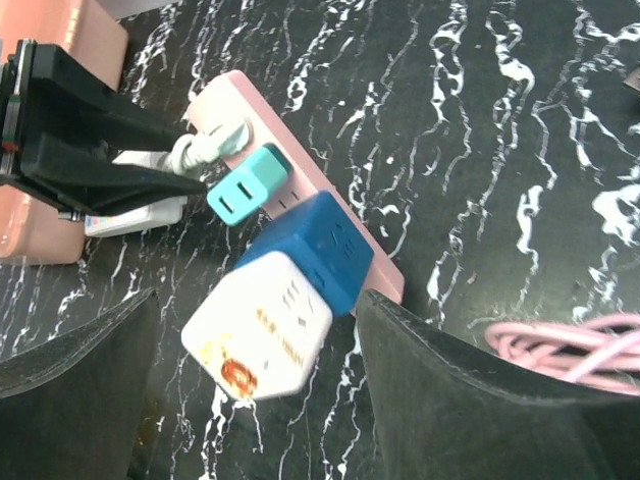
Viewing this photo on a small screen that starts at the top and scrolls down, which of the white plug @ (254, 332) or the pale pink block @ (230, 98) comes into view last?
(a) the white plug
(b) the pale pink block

a

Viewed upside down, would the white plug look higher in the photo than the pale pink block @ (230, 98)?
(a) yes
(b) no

a

